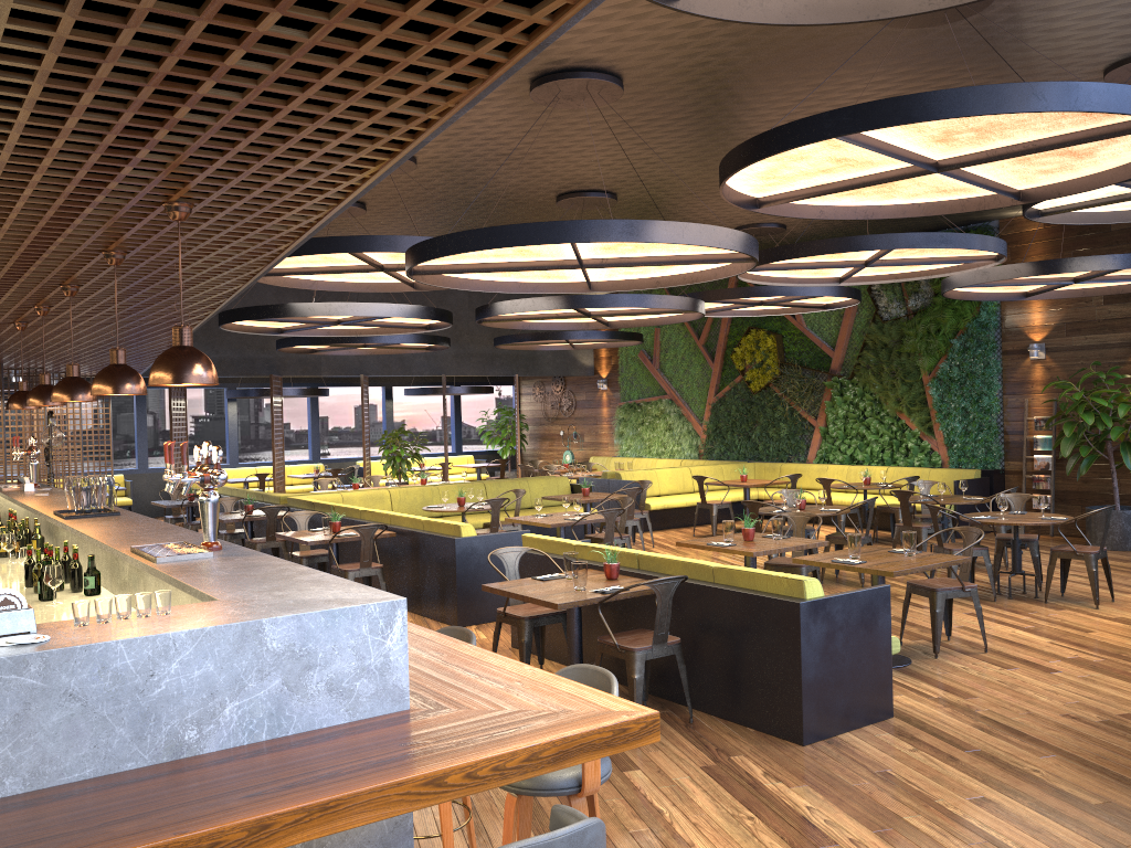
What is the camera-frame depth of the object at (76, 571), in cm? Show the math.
Edges: (75, 544), (77, 592)
True size across the view ≈ 27.4 cm
Size in pixels = sqrt((77 - 75)^2 + (592 - 544)^2) = 48 px
Focal length ≈ 980 px
Depth = focal length * true size / size in pixels = 980 * 27.4 / 48 = 559.4 cm
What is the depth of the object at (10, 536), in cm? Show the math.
Edges: (12, 521), (10, 556)
True size across the view ≈ 26.5 cm
Size in pixels = sqrt((12 - 10)^2 + (556 - 521)^2) = 35 px
Depth = focal length * true size / size in pixels = 980 * 26.5 / 35 = 742.0 cm
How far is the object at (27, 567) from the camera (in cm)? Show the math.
Edges: (26, 546), (26, 586)
True size across the view ≈ 24.6 cm
Size in pixels = 586 - 546 = 40 px
Depth = focal length * true size / size in pixels = 980 * 24.6 / 40 = 602.7 cm
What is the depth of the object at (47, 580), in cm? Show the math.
Edges: (48, 559), (47, 601)
True size across the view ≈ 23.3 cm
Size in pixels = sqrt((48 - 47)^2 + (601 - 559)^2) = 42 px
Depth = focal length * true size / size in pixels = 980 * 23.3 / 42 = 543.7 cm
